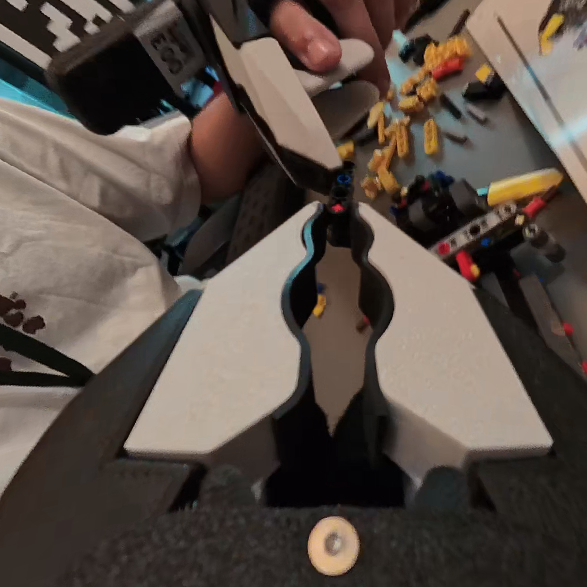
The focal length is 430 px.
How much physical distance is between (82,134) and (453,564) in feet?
1.575

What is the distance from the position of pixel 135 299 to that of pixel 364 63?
0.330 meters

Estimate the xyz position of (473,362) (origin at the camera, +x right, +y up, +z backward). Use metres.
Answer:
(0.033, -0.012, -0.076)

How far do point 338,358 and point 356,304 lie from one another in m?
0.036

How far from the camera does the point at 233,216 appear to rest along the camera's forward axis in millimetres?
562

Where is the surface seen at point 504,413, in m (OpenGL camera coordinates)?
(0.034, -0.019, -0.067)

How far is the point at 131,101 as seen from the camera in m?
0.244

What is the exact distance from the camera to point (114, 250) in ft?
1.402

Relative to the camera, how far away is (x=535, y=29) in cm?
23.1

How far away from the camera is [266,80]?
157 mm

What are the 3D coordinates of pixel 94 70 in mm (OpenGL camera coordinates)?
(-101, 116, -222)

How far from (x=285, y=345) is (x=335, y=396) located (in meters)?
0.183

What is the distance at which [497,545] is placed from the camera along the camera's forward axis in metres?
0.050

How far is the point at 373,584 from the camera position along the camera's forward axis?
49 mm

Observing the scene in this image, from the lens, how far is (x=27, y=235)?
15.01 inches

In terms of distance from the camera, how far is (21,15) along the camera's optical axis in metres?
0.670

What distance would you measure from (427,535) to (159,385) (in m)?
0.049
